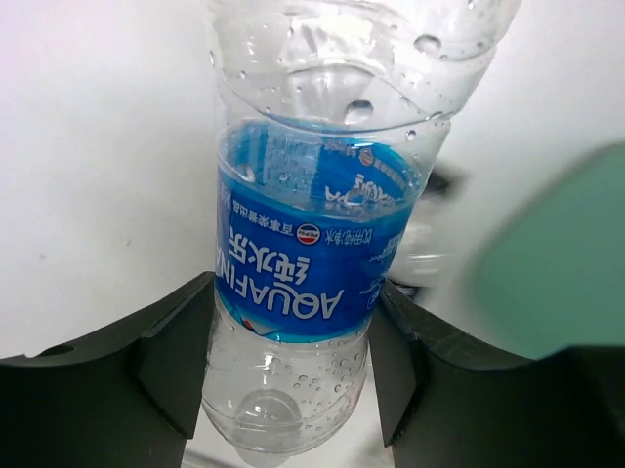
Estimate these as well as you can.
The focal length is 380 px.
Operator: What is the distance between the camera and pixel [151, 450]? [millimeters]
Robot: 84 millimeters.
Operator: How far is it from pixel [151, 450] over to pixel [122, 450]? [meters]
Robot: 0.012 meters.
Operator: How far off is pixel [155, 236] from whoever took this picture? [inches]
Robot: 11.7 inches.
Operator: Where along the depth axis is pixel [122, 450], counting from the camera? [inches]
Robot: 2.9 inches.
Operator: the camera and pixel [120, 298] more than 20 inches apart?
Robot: No.
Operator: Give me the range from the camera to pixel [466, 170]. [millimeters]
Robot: 291 millimeters.
